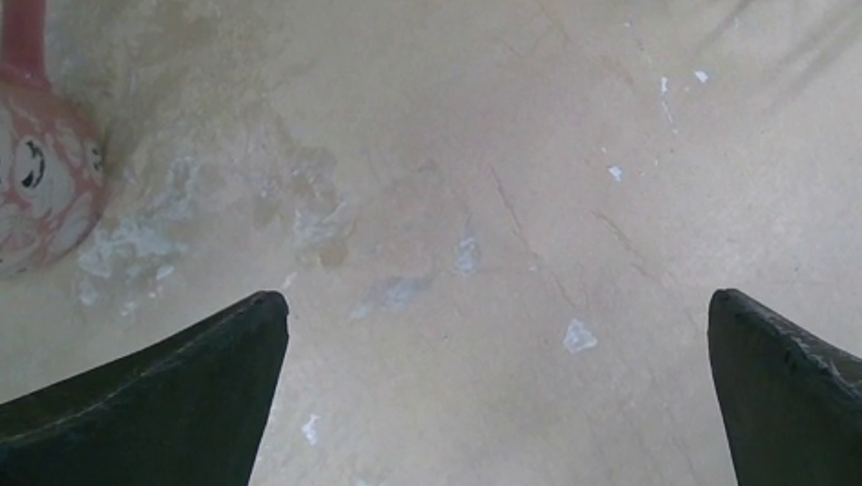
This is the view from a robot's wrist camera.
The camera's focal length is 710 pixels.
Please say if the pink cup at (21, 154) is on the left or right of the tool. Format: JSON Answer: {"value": "left"}
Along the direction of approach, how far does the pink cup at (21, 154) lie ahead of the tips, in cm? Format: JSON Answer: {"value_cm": 9.2}
